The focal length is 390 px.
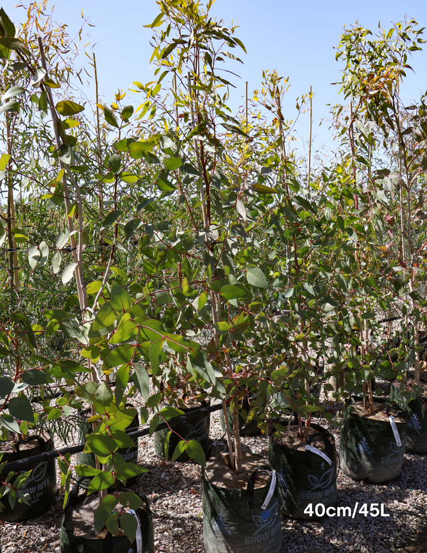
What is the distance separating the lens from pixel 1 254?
6.18 feet

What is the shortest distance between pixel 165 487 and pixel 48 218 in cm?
157

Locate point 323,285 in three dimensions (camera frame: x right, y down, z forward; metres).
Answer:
(0.41, 0.03, 1.47)

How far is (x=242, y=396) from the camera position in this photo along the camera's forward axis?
1224mm

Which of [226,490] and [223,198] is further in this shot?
[226,490]

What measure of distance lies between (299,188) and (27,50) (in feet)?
2.22

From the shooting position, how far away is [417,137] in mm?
1672

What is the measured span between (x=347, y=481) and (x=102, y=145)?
222cm

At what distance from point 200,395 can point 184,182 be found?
672mm

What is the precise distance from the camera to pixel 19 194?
5.92 ft

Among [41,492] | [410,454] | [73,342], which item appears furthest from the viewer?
[410,454]

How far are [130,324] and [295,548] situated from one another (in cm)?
145

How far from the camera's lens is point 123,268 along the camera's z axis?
2.34 metres

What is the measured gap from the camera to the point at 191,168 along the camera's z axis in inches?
38.4

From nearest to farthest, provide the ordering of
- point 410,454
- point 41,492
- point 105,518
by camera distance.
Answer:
1. point 105,518
2. point 41,492
3. point 410,454

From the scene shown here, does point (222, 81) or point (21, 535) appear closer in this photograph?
point (222, 81)

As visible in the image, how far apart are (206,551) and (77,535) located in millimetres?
539

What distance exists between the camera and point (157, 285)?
1.14 metres

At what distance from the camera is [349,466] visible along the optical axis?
6.60 ft

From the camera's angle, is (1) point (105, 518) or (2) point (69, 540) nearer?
(1) point (105, 518)

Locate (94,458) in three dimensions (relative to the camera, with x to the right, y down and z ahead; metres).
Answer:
(-0.62, 0.94, 2.02)

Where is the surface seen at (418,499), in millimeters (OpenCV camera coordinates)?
(973, 1059, 1853)

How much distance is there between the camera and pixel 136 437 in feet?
5.38
